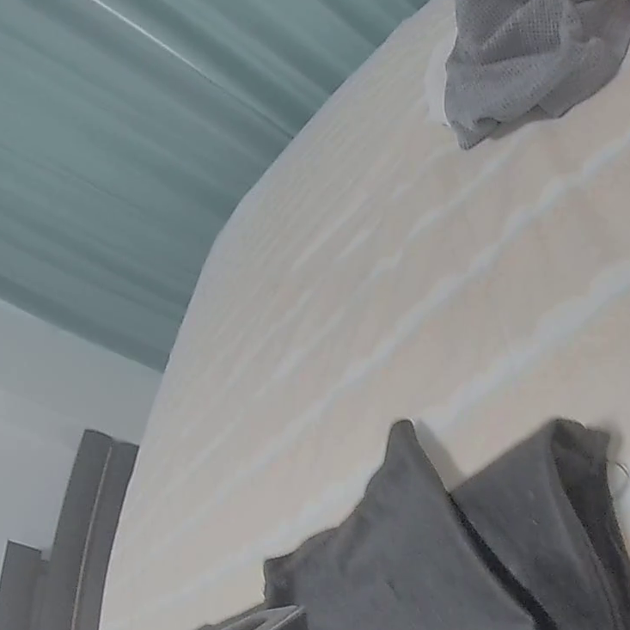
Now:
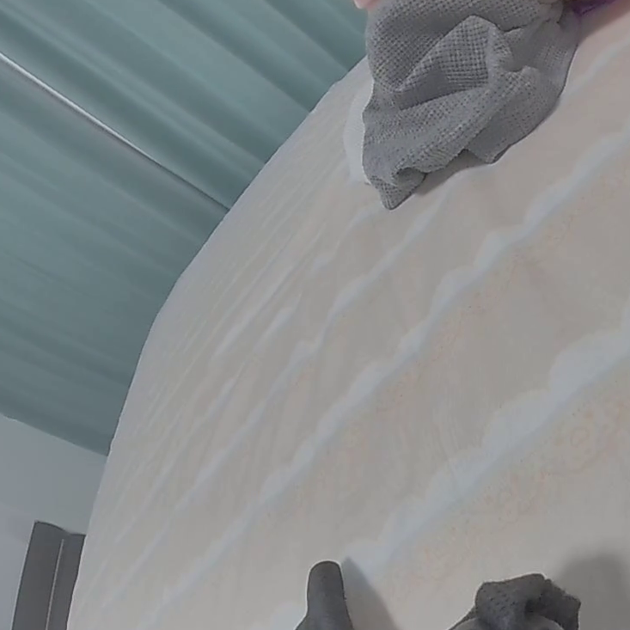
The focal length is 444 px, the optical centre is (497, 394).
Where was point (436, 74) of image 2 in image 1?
[515, 37]
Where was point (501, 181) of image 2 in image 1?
[565, 136]
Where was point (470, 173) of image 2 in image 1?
[539, 125]
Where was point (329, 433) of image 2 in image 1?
[408, 329]
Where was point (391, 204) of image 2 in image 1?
[467, 146]
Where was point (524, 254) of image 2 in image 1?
[579, 197]
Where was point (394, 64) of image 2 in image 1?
[479, 25]
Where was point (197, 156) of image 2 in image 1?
[262, 85]
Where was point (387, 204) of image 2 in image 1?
[463, 145]
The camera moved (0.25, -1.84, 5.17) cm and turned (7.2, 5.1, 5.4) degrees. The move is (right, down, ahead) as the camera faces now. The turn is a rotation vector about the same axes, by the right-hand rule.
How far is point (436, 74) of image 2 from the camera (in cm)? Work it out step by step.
Match in image 1: (515, 37)
Lens distortion: too large to triangulate
Depth ≈ 21.6 cm
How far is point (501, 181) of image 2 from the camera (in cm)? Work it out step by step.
Match in image 1: (565, 136)
Lens distortion: too large to triangulate
Depth ≈ 20.7 cm
